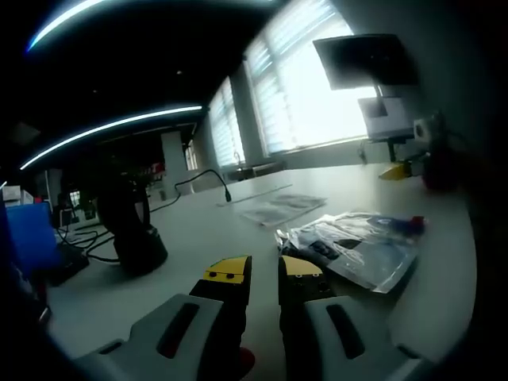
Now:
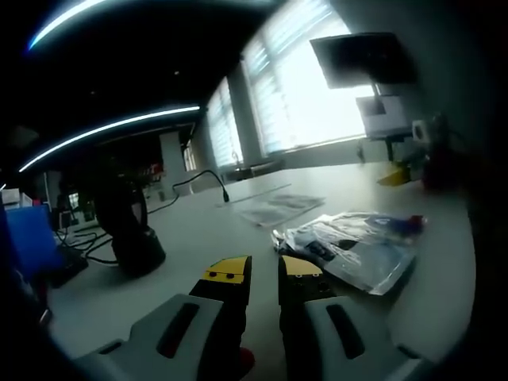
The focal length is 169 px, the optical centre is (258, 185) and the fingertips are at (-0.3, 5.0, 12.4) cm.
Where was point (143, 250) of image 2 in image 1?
[145, 248]
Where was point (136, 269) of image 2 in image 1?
[138, 268]
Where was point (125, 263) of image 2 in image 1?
[127, 261]
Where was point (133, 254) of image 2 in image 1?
[135, 252]
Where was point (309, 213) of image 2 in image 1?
[312, 213]
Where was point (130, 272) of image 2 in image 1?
[131, 271]
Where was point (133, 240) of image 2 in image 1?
[135, 238]
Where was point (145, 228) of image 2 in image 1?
[148, 227]
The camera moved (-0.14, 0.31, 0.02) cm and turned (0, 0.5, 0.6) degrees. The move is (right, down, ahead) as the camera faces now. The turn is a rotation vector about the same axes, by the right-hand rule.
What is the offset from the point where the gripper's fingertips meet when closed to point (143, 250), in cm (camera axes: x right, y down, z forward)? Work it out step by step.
Match in image 1: (145, 248)
Lens distortion: too large to triangulate
Depth ≈ 18.6 cm
Right of the camera ≈ -16.6 cm
Down from the camera ≈ 9.4 cm
From the fingertips = (right, down, depth) - fingertips = (-16.6, 9.4, 18.6) - (-0.3, 5.0, 12.4) = (-16.3, 4.4, 6.2) cm
Would closing now pinch that exact spot? no
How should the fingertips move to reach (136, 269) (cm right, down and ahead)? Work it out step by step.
Match in image 1: (138, 268)
Lens distortion: too large to triangulate
Depth ≈ 17.4 cm
Right of the camera ≈ -17.8 cm
Down from the camera ≈ 12.3 cm
From the fingertips = (right, down, depth) - fingertips = (-17.8, 12.3, 17.4) - (-0.3, 5.0, 12.4) = (-17.5, 7.3, 5.0) cm
Would closing now pinch that exact spot? no
